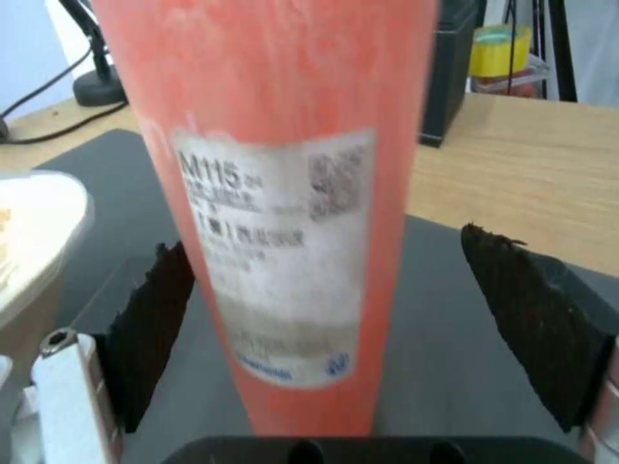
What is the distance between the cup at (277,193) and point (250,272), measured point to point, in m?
~0.017 meters
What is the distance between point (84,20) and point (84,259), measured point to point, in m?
~0.468 meters
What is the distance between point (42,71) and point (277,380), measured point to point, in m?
~1.141 meters
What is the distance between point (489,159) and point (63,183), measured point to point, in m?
~0.356 meters
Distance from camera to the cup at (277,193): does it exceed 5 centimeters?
yes
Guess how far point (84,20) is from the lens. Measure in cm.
~55.0 centimeters
